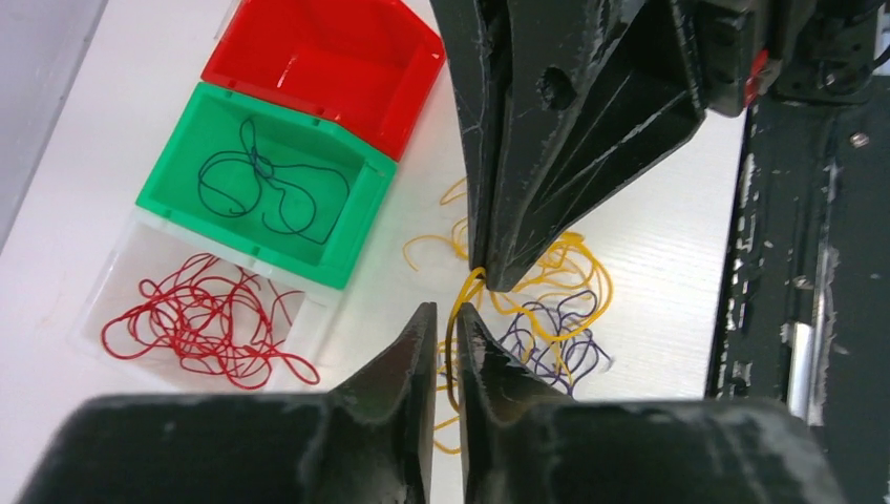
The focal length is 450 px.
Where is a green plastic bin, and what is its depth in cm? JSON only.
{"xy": [267, 179], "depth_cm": 43.8}
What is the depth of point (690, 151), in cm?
38.5
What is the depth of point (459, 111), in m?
0.117
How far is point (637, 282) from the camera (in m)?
0.370
